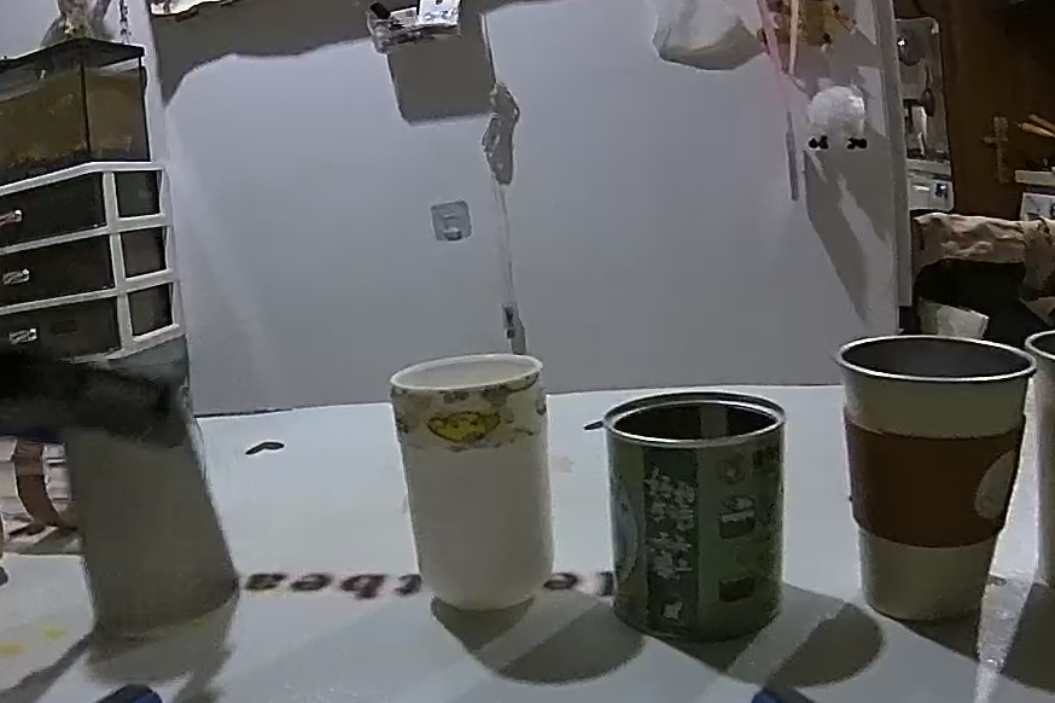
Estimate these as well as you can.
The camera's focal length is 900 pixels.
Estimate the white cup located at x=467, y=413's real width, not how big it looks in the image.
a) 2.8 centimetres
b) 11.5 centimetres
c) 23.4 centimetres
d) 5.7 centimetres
d)
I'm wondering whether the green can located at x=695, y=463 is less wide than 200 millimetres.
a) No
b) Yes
b)
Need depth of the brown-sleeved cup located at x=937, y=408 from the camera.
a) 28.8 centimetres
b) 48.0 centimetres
a)
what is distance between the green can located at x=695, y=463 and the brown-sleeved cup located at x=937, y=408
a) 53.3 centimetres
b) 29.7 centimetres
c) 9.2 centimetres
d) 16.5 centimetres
c)
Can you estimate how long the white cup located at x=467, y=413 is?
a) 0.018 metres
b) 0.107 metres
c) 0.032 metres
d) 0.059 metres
b)
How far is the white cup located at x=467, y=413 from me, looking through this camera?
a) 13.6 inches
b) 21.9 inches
a)
